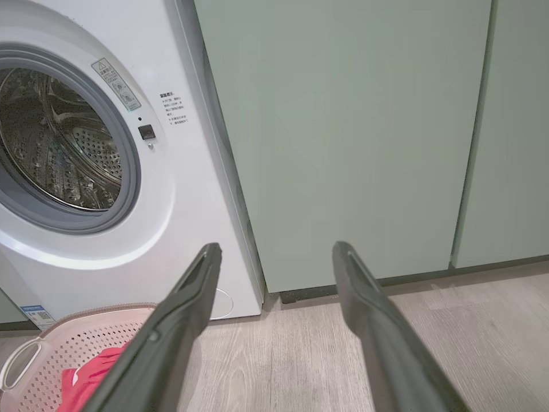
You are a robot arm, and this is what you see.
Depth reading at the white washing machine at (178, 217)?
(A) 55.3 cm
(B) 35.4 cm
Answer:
(A) 55.3 cm
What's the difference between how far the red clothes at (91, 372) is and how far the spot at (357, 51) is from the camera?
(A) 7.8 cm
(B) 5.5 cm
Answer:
(A) 7.8 cm
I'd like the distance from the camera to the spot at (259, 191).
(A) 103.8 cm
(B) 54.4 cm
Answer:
(B) 54.4 cm
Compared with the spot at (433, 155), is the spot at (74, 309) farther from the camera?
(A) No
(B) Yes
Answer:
(B) Yes
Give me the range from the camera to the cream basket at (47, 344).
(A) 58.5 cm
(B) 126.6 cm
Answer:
(A) 58.5 cm
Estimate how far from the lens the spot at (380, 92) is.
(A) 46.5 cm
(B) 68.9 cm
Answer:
(A) 46.5 cm
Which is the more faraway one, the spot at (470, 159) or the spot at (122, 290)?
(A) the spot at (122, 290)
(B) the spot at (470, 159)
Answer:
(A) the spot at (122, 290)
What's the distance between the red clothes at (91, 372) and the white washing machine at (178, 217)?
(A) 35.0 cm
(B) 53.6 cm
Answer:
(A) 35.0 cm
